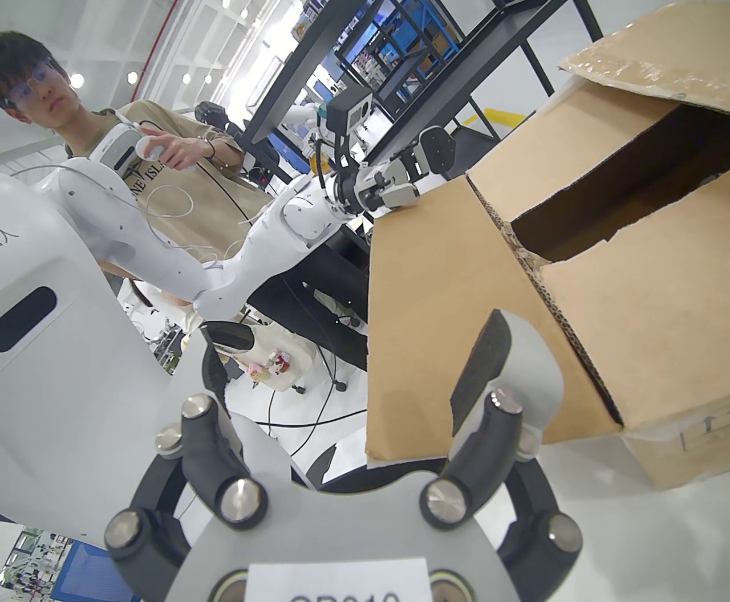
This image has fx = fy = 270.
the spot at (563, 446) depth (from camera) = 250 mm.
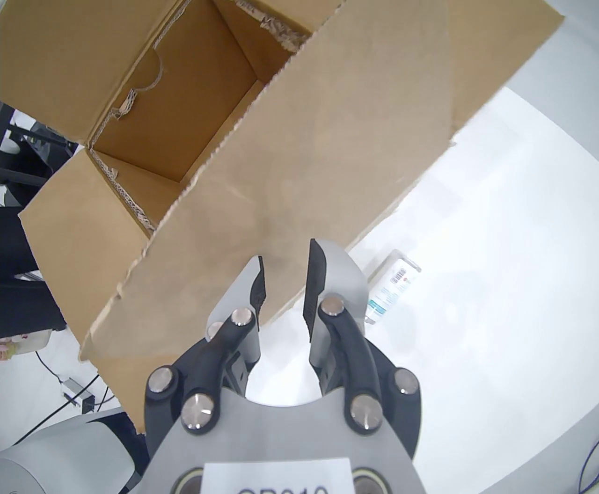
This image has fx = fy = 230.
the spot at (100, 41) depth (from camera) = 207 mm.
